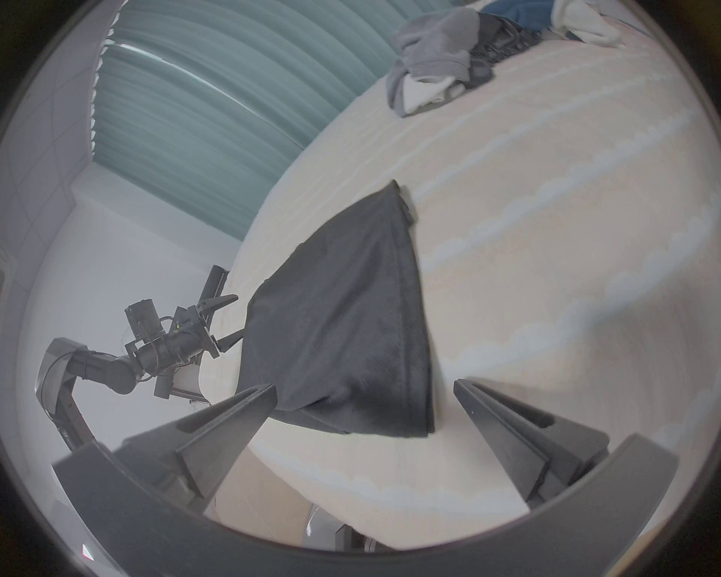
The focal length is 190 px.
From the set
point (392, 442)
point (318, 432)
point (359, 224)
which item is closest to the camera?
point (392, 442)

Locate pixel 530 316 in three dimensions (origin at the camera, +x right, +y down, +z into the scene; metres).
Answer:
(0.087, 0.014, 0.079)

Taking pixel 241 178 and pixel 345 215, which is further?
pixel 241 178

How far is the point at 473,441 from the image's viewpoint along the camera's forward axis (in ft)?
0.241

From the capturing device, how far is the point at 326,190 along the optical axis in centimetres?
36.0

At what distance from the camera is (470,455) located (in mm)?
71

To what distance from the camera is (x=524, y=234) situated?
3.70 inches

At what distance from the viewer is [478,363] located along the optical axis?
0.295 ft

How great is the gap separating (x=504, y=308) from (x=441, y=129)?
0.739 ft

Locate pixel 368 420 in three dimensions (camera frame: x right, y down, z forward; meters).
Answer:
(0.005, 0.080, 0.106)

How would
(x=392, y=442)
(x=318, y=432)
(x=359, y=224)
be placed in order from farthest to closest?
(x=359, y=224) > (x=318, y=432) > (x=392, y=442)

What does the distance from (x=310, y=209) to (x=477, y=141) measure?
319 millimetres

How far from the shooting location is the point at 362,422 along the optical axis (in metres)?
0.107

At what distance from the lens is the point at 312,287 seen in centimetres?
21.4

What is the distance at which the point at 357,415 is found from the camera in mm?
110

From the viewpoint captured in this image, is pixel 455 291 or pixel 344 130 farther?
pixel 344 130

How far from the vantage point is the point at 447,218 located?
5.48 inches

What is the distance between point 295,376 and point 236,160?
6.762 feet

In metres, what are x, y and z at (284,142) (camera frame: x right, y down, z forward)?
(-0.625, -1.201, 1.308)

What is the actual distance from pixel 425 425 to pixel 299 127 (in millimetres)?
1803

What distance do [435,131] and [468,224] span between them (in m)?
0.164

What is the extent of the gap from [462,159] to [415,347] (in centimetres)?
17.1

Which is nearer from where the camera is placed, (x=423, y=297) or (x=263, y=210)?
(x=423, y=297)
